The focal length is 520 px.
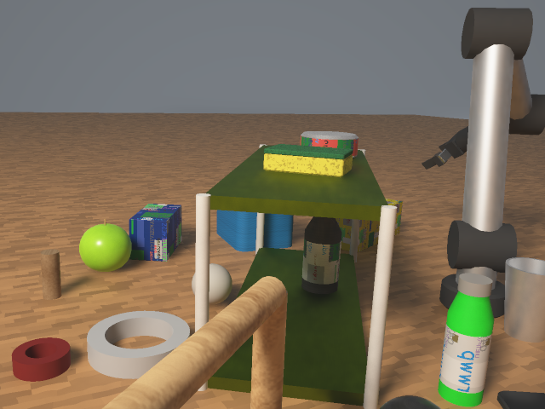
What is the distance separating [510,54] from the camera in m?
0.71

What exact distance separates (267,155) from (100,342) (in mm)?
284

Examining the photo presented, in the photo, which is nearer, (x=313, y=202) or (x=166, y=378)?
(x=166, y=378)

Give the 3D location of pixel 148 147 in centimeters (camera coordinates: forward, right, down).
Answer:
(239.0, -57.8, -26.4)

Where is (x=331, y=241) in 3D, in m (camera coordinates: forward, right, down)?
(0.726, 0.082, 0.052)

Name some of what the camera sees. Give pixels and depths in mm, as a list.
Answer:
- cylinder [50, 273]: 701 mm
- cup [530, 296]: 640 mm
- box [155, 232]: 871 mm

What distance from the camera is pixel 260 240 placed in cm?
93.3

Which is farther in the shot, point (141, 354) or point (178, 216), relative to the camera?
point (178, 216)

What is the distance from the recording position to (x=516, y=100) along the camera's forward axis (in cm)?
82.5

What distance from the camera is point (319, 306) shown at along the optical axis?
2.296 feet

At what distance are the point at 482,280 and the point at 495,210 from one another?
24.1 cm

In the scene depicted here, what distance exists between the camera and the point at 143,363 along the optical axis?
1.736 feet

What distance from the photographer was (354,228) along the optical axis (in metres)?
0.91

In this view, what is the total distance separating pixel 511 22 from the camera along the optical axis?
2.302 ft

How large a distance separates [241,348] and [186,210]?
701 mm

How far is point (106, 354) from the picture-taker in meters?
0.53

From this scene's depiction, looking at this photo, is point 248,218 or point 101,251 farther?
point 248,218

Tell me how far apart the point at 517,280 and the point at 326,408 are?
0.31 metres
